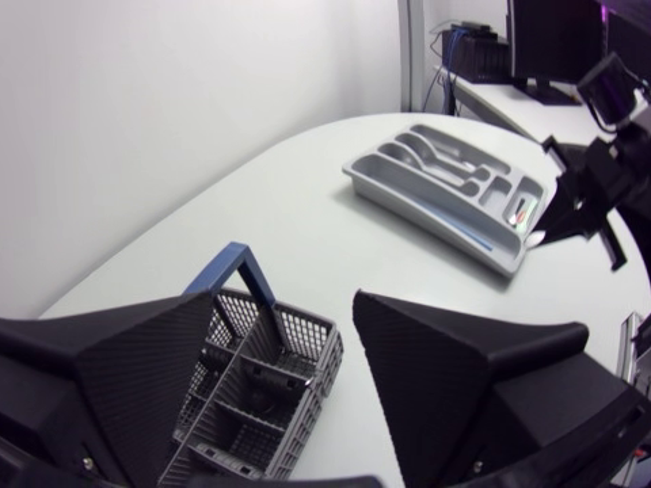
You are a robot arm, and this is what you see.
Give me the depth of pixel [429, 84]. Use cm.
About 130.2 centimeters
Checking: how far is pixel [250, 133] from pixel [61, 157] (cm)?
About 45.0 centimeters
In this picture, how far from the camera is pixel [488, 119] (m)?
About 1.001 meters
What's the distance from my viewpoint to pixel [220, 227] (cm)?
About 55.6 centimeters
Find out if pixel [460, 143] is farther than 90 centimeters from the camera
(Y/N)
N
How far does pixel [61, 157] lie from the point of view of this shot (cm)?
About 36.7 centimeters
